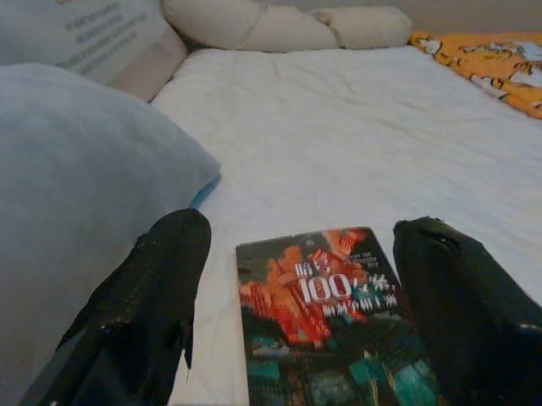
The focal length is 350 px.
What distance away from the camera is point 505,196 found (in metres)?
0.446

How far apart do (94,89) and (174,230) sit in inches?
11.54

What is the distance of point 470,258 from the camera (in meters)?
0.071

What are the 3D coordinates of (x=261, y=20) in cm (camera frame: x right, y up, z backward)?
(-3.5, 52.3, -97.5)

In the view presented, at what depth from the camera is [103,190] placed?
237mm

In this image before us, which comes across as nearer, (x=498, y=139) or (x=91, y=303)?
(x=91, y=303)

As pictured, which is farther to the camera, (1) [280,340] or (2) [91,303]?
(1) [280,340]

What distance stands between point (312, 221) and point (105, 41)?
49.6 centimetres

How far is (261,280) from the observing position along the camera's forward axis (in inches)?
12.67

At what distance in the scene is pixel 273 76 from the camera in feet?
2.696

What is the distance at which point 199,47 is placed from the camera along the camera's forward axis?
1017mm

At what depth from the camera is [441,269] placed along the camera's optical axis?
7.5 centimetres

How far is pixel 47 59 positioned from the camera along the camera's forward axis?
18.07 inches

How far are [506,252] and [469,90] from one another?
52.9 centimetres

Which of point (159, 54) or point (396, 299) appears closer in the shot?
point (396, 299)

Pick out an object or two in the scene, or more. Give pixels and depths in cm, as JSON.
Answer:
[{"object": "book", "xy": [330, 313], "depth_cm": 29.3}]

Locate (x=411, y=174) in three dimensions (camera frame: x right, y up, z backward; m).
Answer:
(0.193, 0.043, -0.486)

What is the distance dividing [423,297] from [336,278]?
0.244 meters
